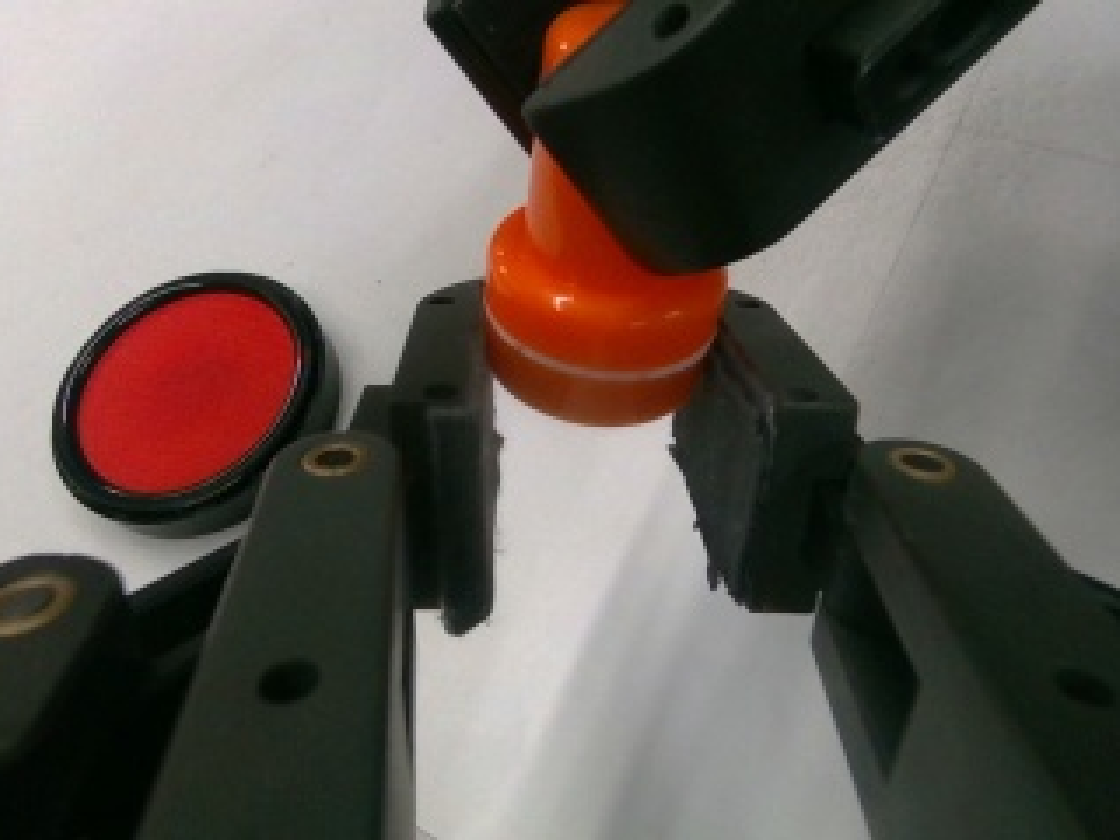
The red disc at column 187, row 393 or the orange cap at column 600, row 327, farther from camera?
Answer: the red disc
